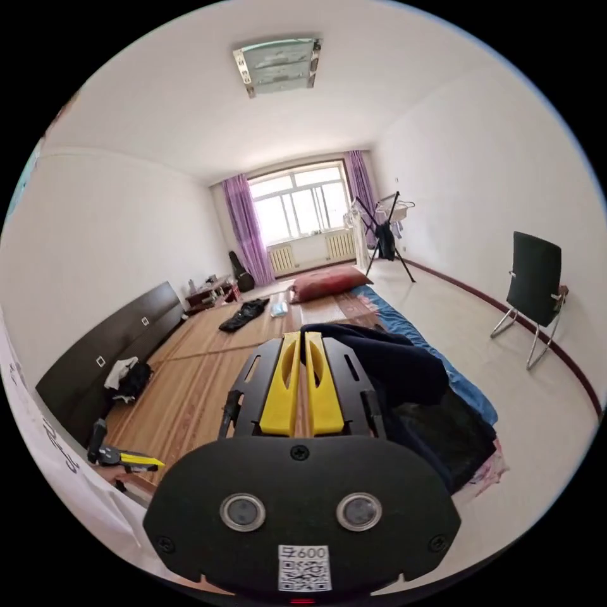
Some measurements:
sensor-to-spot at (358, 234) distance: 3.21 m
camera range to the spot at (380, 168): 3.15 m
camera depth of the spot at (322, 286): 1.66 m
